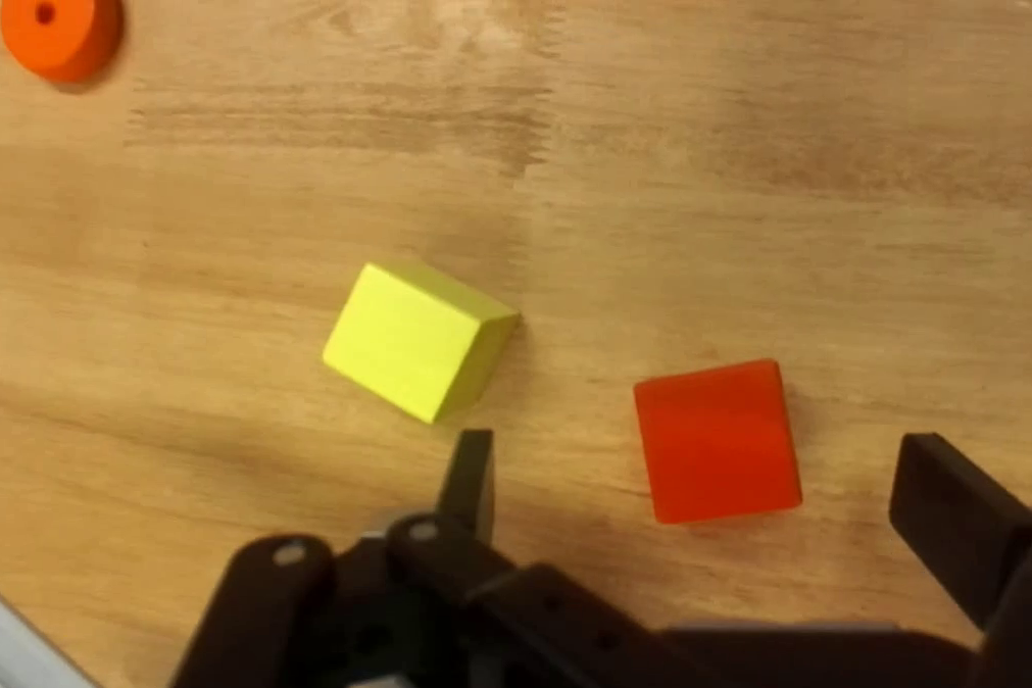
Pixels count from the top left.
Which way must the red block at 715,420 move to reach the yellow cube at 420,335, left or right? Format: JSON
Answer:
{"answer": "left"}
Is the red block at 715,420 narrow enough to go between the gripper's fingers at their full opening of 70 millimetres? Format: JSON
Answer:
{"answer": true}
